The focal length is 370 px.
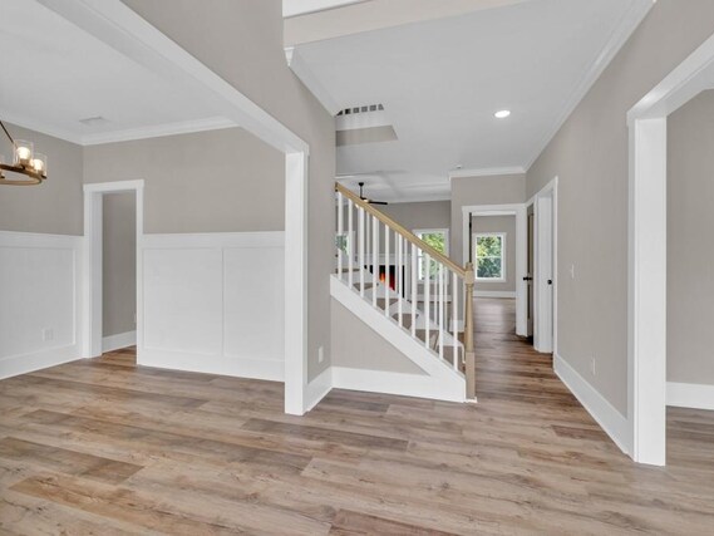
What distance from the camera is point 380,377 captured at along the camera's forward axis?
316 centimetres

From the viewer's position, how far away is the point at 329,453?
2.19 metres

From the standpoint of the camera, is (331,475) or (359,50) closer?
(331,475)

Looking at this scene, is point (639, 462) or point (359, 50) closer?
point (639, 462)

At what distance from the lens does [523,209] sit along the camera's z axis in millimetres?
5230

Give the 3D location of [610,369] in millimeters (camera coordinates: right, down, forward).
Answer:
(1675, 672, 2406)

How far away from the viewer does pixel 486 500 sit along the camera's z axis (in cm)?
177

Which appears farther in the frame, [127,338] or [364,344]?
[127,338]

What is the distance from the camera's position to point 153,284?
395 cm

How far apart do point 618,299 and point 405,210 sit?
286 inches

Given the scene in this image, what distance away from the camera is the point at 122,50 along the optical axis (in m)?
1.40

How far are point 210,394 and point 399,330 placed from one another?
5.65 feet

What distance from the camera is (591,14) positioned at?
2047 mm

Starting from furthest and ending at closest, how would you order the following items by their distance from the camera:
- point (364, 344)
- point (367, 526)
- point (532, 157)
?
1. point (532, 157)
2. point (364, 344)
3. point (367, 526)

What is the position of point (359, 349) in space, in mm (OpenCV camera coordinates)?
(22, 719, 3227)

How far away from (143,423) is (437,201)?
790 cm

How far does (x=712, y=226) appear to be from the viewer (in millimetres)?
2780

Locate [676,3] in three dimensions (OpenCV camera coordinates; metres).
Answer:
(1.47, -1.22, 1.67)

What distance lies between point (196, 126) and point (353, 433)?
10.8 ft

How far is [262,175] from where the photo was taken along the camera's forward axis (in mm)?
3604

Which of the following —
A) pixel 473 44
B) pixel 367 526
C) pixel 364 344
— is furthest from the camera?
pixel 364 344

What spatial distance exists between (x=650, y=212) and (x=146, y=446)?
325 cm

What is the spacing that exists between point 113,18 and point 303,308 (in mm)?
1909
